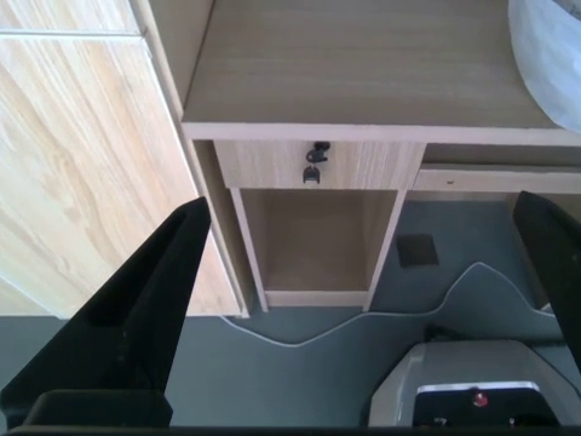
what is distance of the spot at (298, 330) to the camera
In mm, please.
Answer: 1062 mm
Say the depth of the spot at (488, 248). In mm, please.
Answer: 1157 mm
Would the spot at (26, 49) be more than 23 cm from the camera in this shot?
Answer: yes
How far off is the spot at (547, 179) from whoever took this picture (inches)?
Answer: 23.0 in
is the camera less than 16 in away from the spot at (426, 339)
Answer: no
